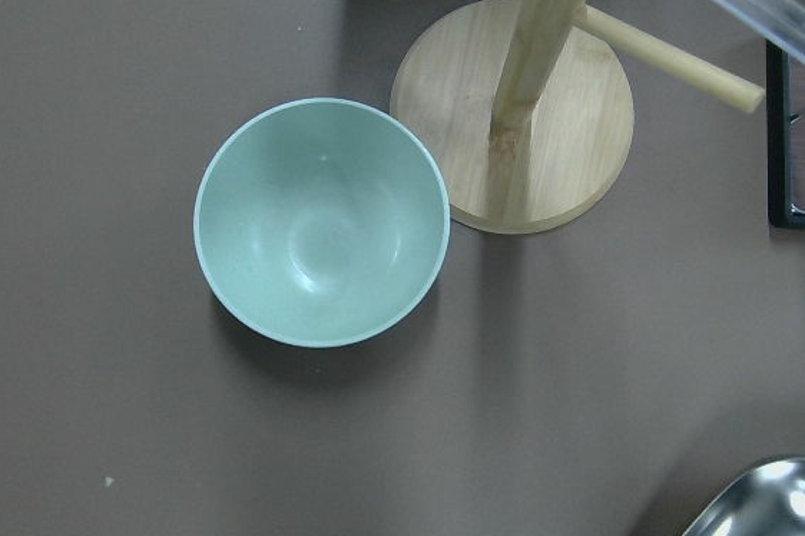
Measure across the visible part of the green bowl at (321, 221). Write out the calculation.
Physical size ≈ 13.3 cm
Opposite edges: (194, 222), (449, 222)
Apparent size = 449 - 194 = 255 px
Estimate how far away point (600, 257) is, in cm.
39.8
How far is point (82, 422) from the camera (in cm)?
38.5
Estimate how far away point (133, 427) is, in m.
0.384
